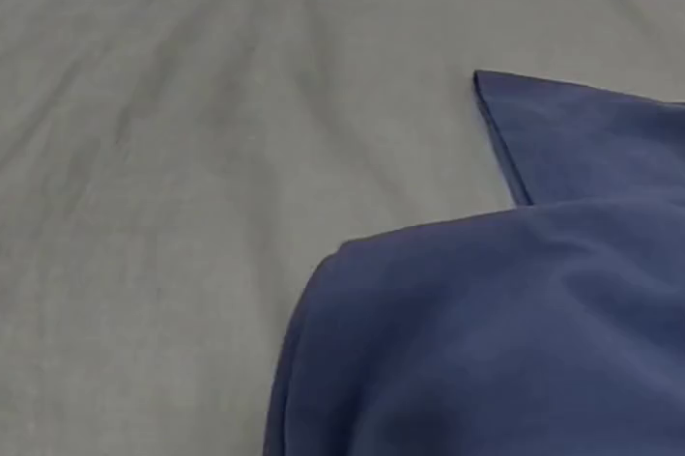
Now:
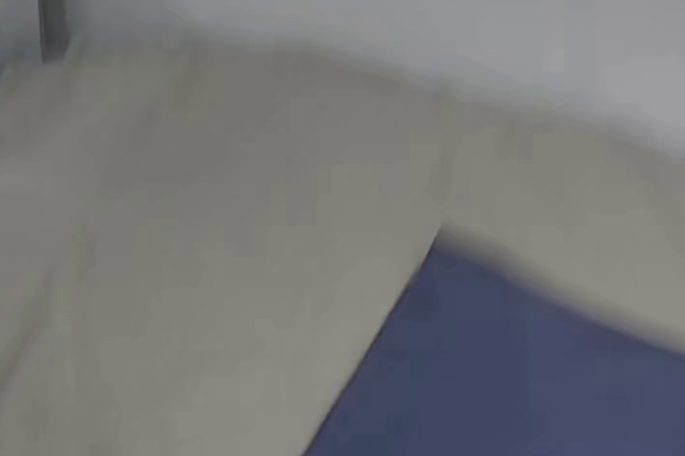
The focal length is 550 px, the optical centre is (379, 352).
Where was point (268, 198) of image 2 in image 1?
out of view
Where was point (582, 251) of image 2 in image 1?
out of view
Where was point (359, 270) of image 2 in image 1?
out of view
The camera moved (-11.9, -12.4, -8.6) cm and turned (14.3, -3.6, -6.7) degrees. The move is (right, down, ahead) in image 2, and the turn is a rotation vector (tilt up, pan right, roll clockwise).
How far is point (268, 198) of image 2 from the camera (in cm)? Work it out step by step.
Match in image 1: out of view, so can't triangulate
Estimated depth: about 51.6 cm
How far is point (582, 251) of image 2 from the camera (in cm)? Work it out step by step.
Match in image 1: out of view, so can't triangulate
Estimated depth: about 53.2 cm
